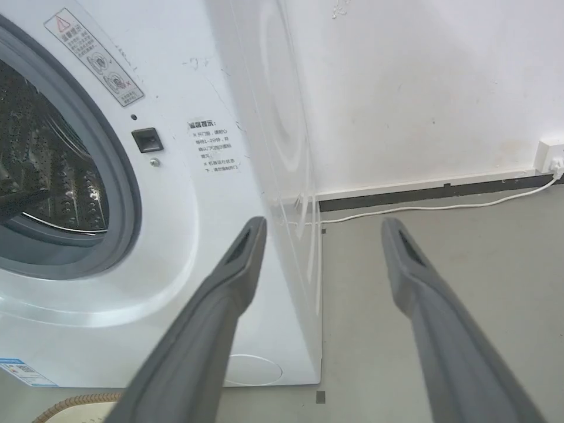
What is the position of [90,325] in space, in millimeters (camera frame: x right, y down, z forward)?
(-280, 167, 449)

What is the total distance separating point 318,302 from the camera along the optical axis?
59.2 cm

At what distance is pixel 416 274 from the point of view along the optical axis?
0.080 metres

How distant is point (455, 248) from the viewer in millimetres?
680

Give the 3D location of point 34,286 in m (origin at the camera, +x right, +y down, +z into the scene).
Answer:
(-0.353, 0.109, 0.442)

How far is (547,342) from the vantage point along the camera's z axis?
0.463 meters

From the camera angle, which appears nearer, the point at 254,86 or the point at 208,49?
the point at 208,49

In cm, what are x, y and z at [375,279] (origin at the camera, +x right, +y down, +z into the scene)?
(22.4, 16.4, 67.6)

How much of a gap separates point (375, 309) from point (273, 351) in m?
0.278

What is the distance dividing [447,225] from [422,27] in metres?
0.496

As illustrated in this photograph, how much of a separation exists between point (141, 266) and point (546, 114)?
3.211ft

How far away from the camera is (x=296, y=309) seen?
1.227 ft

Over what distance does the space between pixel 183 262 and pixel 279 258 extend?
0.414 feet

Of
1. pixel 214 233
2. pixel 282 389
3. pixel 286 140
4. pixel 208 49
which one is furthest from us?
pixel 282 389

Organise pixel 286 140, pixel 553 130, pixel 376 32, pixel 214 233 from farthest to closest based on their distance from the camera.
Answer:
1. pixel 553 130
2. pixel 376 32
3. pixel 286 140
4. pixel 214 233

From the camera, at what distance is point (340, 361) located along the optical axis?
54.6 cm

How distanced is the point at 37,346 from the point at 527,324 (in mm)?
882

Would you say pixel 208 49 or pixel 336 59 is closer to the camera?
pixel 208 49

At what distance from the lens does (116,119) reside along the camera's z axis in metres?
0.274

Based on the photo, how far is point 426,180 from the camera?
31.81 inches

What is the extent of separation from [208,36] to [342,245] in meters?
0.662

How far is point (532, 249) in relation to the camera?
0.618 meters

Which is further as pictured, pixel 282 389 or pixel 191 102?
pixel 282 389
